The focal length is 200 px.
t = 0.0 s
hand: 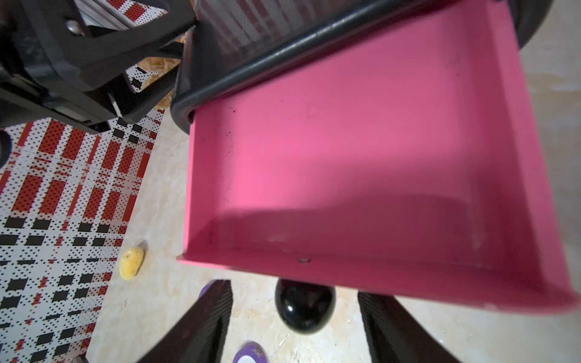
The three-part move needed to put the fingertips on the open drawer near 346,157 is 2.9 cm to the right, 4.8 cm up and 4.3 cm forward.
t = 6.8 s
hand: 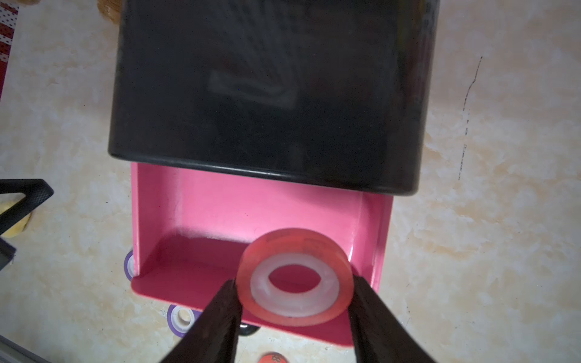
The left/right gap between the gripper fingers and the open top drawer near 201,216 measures 7.7 cm to the left.
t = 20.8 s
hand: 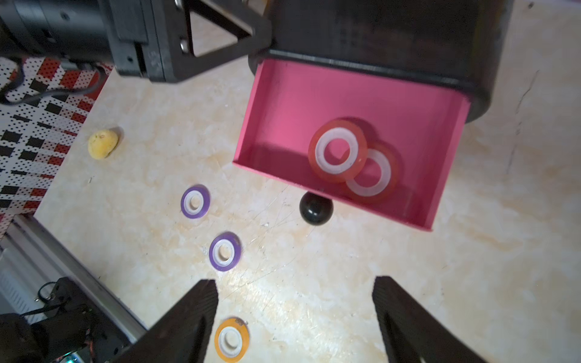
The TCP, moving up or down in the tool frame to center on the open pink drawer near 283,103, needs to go 5.8 cm up.
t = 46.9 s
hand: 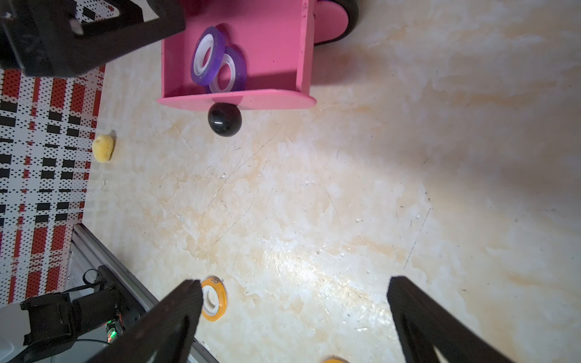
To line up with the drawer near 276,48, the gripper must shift left.
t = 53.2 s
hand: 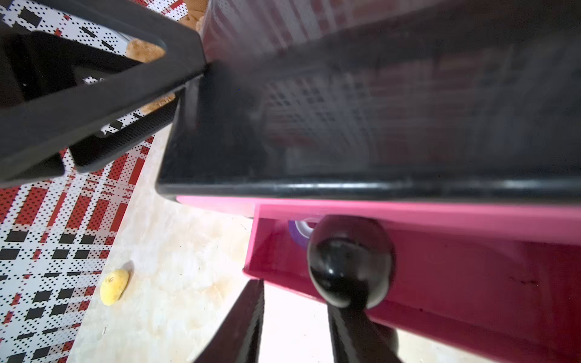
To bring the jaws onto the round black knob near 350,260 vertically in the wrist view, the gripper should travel 3.6 cm up.
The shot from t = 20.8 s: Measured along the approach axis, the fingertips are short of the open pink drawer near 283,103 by 15.9 cm.
